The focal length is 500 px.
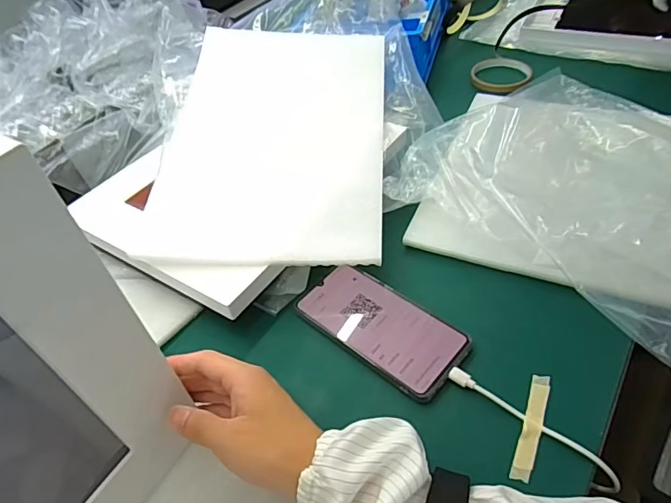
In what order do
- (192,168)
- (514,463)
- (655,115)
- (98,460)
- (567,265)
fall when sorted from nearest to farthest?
(98,460)
(514,463)
(567,265)
(192,168)
(655,115)

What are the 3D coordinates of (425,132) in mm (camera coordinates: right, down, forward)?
(102, -134, 562)

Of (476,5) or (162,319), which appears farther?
(476,5)

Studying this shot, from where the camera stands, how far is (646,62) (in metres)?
0.666

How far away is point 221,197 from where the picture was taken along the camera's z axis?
1.638ft

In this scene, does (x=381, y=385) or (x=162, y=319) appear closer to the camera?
(x=381, y=385)

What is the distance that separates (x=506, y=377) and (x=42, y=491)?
0.317 meters

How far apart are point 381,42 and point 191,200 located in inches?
12.46

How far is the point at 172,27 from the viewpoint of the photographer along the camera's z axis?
641 mm

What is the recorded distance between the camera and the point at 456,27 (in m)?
0.847

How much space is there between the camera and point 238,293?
1.400ft

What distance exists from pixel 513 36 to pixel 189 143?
1.711 ft

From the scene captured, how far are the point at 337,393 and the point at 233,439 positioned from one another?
4.59 inches

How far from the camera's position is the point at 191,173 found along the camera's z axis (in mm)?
518

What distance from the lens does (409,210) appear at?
0.516 meters

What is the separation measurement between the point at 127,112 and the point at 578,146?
0.514m

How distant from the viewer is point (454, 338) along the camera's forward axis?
41.2 centimetres

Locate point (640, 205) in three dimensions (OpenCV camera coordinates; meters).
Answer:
(0.291, -0.044, 0.471)

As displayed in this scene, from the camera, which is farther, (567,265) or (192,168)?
(192,168)

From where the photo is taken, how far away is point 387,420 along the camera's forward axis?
30.1 cm

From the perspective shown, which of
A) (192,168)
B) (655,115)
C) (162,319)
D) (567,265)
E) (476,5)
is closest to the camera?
(567,265)

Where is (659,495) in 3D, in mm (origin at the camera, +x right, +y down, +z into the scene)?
(382, 288, 582)

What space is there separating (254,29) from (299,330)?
16.37 inches
